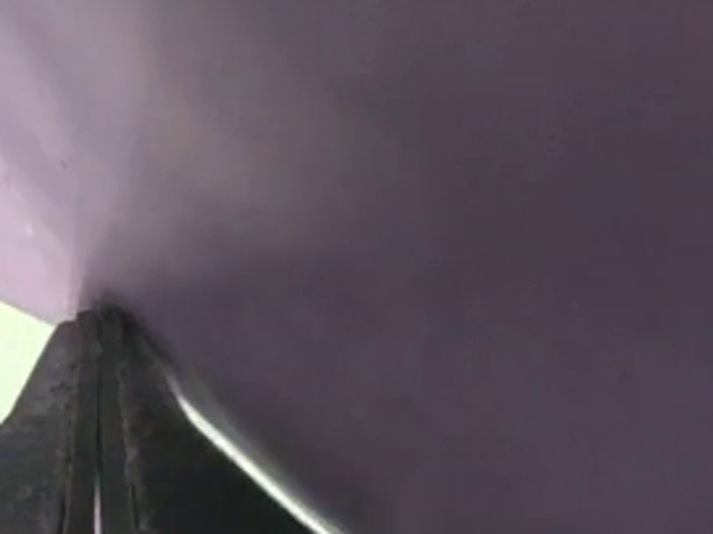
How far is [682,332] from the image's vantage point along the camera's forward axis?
0.104m

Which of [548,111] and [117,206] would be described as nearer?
[548,111]

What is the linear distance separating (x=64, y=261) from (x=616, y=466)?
0.071 m

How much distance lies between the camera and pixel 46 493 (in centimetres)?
8.7

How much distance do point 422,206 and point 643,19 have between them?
3.2 cm

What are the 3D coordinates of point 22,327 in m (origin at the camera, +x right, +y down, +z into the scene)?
(-0.048, 0.009, 0.157)

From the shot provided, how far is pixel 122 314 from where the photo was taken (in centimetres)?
14.3

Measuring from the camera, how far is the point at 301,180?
120 mm

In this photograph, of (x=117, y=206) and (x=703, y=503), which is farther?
(x=117, y=206)

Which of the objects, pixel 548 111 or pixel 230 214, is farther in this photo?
pixel 230 214

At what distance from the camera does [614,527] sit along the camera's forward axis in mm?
121

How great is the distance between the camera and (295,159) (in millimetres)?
118

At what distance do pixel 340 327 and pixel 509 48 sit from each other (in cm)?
4.3

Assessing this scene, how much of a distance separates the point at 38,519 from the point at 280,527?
0.018 m

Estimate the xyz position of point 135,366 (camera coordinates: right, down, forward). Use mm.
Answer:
(-24, 11, 122)

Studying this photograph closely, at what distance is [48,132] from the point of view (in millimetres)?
133

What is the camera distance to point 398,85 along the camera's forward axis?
4.18 inches

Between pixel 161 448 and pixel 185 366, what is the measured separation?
1.83 inches

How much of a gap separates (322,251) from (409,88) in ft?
0.083

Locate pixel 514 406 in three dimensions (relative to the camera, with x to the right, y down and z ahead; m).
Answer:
(0.015, 0.014, 0.121)

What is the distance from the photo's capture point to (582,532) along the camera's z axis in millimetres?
124
